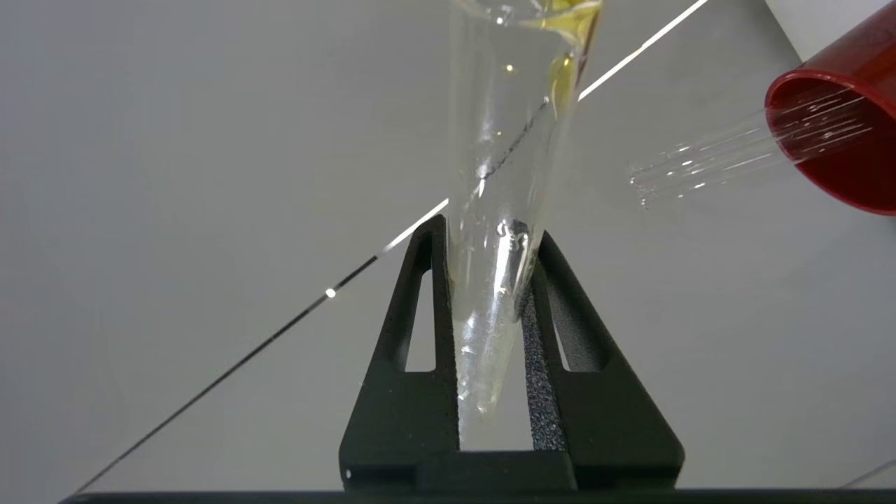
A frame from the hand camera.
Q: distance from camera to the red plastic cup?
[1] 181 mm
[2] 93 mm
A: 1
